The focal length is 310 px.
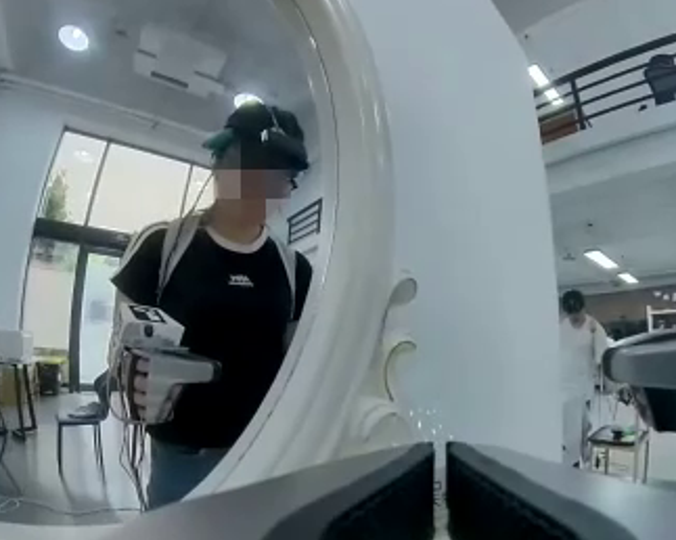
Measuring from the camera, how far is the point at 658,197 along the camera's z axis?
202.8 cm

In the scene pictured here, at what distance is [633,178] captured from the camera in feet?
6.068

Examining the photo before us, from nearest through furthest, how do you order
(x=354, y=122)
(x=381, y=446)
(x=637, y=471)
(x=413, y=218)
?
(x=381, y=446)
(x=354, y=122)
(x=413, y=218)
(x=637, y=471)

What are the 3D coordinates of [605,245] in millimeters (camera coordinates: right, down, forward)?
(3439, -379, 3162)

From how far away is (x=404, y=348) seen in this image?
11.44 inches

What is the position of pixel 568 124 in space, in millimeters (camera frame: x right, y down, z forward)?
(2141, -1506, 2410)

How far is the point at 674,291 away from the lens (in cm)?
284.8

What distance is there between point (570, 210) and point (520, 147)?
9.551 feet

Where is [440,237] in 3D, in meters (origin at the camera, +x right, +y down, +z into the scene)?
(0.139, -0.046, 0.420)

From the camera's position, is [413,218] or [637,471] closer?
[413,218]

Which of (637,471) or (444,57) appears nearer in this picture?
(444,57)

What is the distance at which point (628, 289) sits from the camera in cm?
346.0

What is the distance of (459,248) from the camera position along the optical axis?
442 mm

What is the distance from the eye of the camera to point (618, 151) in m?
1.837

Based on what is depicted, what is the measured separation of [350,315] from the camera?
261 mm

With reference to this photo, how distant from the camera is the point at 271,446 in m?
0.216

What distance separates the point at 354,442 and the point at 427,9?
27.02 inches

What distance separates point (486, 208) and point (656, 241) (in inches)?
169.01

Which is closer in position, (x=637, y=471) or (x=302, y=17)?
(x=302, y=17)

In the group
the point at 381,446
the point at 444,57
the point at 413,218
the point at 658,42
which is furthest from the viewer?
the point at 658,42

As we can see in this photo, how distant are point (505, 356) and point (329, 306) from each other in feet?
1.264

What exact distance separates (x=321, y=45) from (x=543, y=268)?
2.101 feet

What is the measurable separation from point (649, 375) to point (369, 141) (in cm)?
31.0
